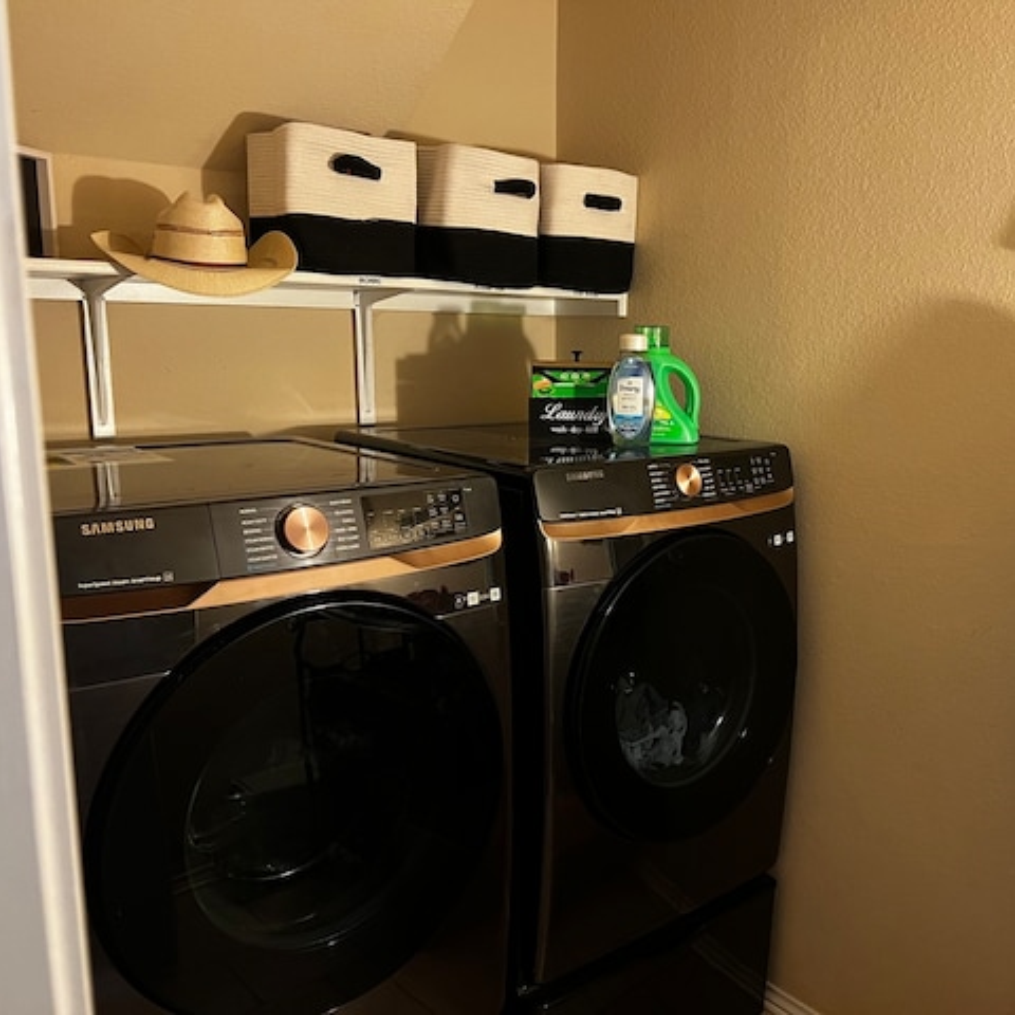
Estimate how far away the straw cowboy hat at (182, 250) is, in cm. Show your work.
Edges: (101, 229), (274, 287)
True size ≈ 29.7 cm
Size in the image = sqrt((274 - 101)^2 + (287 - 229)^2) = 182 px
Focal length ≈ 990 px
Depth = focal length * true size / size in the image = 990 * 29.7 / 182 = 161.6 cm
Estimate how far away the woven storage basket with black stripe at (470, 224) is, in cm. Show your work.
Edges: (477, 147), (477, 285)
True size ≈ 26.4 cm
Size in the image = 285 - 147 = 138 px
Depth = focal length * true size / size in the image = 990 * 26.4 / 138 = 189.4 cm
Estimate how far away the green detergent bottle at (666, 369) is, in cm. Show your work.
Edges: (664, 326), (678, 447)
True size ≈ 22.9 cm
Size in the image = sqrt((678 - 664)^2 + (447 - 326)^2) = 122 px
Depth = focal length * true size / size in the image = 990 * 22.9 / 122 = 185.8 cm
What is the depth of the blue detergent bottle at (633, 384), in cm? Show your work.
Edges: (630, 332), (630, 449)
True size ≈ 21.5 cm
Size in the image = 449 - 332 = 117 px
Depth = focal length * true size / size in the image = 990 * 21.5 / 117 = 181.9 cm
